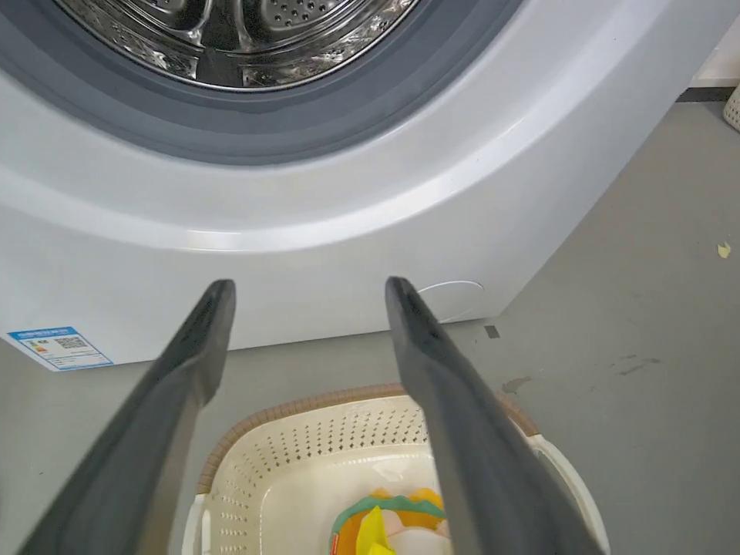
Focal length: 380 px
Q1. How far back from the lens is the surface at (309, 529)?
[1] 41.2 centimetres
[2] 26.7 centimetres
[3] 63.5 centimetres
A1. [1] 41.2 centimetres

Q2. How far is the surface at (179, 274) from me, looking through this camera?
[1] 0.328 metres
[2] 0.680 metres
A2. [1] 0.328 metres

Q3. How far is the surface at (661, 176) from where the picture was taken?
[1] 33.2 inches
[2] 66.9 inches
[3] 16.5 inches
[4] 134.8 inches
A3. [1] 33.2 inches

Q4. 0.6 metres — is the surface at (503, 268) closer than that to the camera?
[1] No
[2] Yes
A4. [2] Yes

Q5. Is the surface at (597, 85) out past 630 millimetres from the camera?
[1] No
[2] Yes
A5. [1] No

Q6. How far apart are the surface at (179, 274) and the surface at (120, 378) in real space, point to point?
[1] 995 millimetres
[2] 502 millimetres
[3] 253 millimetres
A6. [3] 253 millimetres

